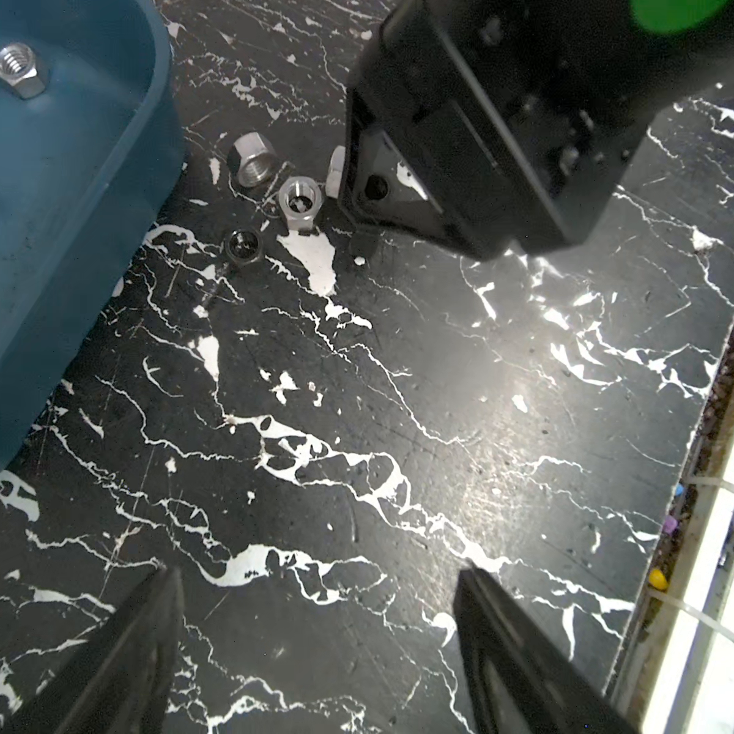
How big is the gap between the gripper tips and the silver nut at column 18, row 65? Write numbers in words. Answer: twenty-nine centimetres
